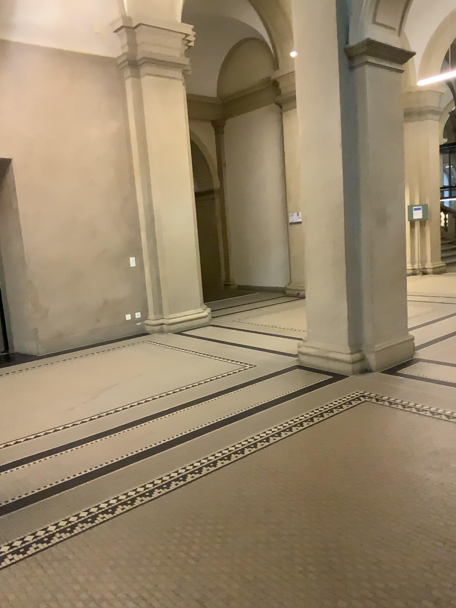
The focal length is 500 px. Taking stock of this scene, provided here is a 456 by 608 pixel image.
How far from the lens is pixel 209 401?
15.3 feet

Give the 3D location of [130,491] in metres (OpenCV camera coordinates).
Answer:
(-0.59, 1.19, 3.10)

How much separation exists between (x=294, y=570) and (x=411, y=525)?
0.69 m

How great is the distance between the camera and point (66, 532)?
271cm

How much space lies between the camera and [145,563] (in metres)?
2.40

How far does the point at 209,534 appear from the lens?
8.49 ft

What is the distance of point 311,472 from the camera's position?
316 cm

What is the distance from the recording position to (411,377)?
15.5 ft

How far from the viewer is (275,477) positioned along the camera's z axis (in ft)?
10.3

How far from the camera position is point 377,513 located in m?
2.67

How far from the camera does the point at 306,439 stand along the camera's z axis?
366cm

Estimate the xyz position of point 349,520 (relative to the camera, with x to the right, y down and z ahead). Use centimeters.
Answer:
(63, 116, 262)

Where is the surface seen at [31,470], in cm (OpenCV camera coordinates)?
(-135, 119, 346)

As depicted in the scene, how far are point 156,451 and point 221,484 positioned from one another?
73 cm

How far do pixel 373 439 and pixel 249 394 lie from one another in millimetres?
1457

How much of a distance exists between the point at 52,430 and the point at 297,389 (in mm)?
2195
